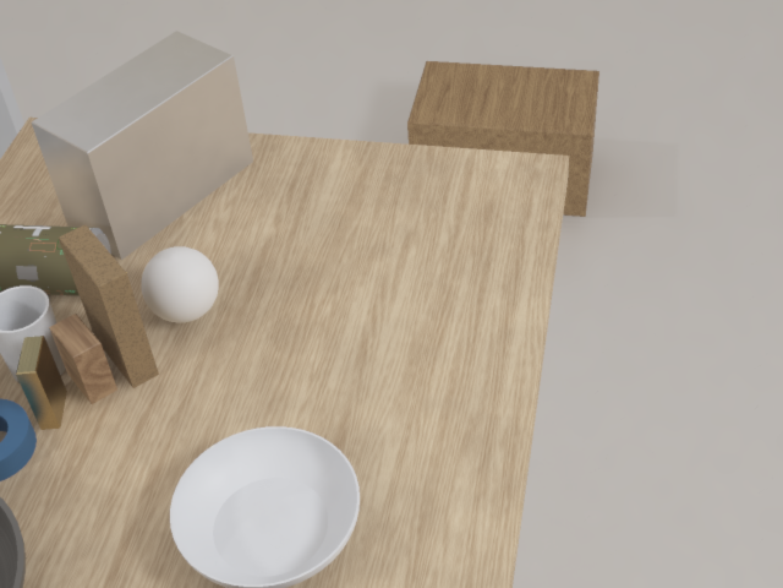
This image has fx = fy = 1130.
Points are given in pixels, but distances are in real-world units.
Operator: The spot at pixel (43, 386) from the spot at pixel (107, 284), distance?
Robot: 8.5 centimeters
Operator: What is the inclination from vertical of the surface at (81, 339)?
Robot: 90 deg
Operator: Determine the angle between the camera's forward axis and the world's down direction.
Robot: 45 deg
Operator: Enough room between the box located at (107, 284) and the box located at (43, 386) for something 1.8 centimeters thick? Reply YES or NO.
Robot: YES
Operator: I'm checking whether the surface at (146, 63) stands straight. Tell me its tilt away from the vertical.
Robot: 90 deg
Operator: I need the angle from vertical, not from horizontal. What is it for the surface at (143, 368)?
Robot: 0 deg
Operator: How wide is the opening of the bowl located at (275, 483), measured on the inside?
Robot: 11.5 centimeters
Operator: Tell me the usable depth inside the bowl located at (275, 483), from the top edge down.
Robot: 2.6 centimeters
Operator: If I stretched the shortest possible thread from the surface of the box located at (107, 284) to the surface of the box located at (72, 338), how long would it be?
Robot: 0.9 centimeters
